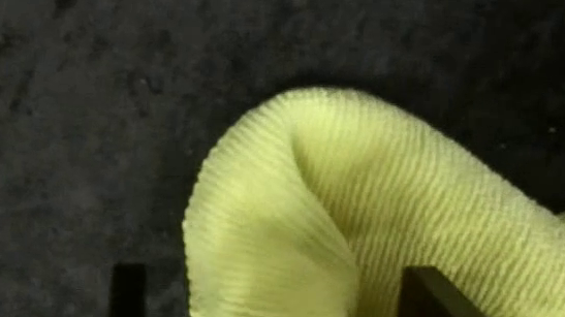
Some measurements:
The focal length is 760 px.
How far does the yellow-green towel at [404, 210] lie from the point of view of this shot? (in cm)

The yellow-green towel at [404, 210] has a depth from the camera of 17.4 centimetres.

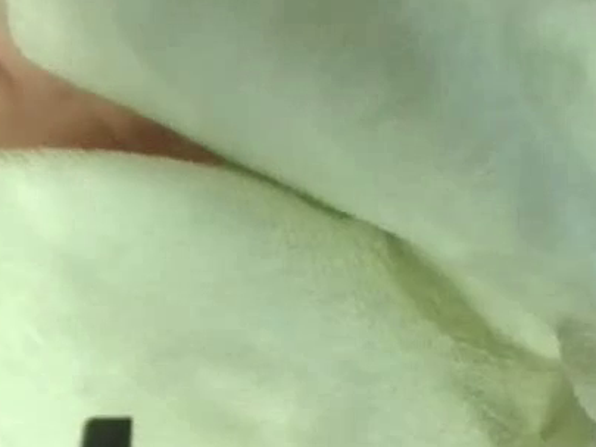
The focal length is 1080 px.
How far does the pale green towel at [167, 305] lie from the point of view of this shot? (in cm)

The pale green towel at [167, 305] has a depth from the camera of 26.2 centimetres.

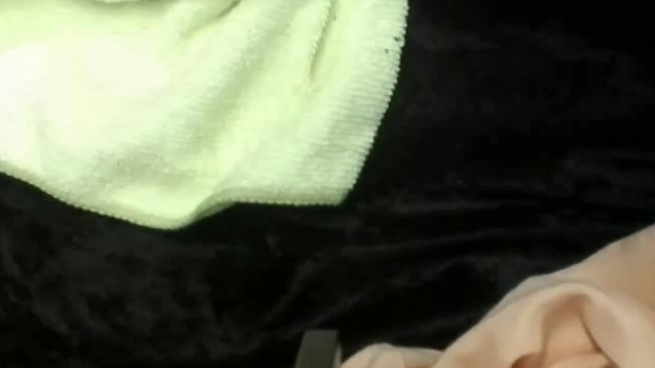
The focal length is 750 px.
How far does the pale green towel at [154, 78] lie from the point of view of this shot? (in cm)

The pale green towel at [154, 78] has a depth from the camera of 27.0 centimetres.

